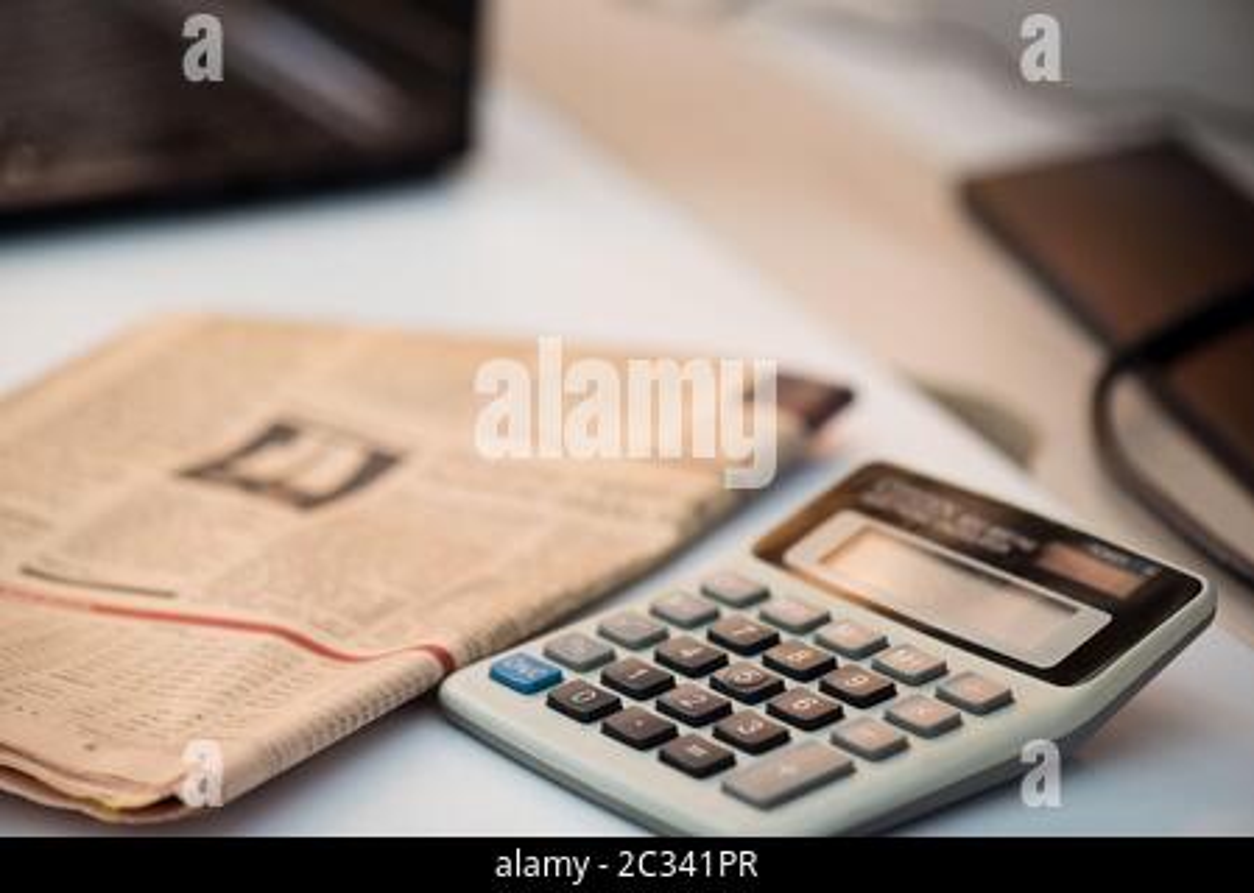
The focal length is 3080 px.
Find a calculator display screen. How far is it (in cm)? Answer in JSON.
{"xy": [978, 570], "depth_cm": 60.5}
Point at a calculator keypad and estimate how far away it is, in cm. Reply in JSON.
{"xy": [758, 673], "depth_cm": 57.6}
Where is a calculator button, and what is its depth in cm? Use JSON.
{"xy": [788, 774], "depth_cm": 54.2}
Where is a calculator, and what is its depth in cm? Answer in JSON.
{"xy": [839, 665], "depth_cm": 57.9}
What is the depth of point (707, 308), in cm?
78.8
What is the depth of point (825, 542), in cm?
62.0
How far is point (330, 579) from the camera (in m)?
0.625
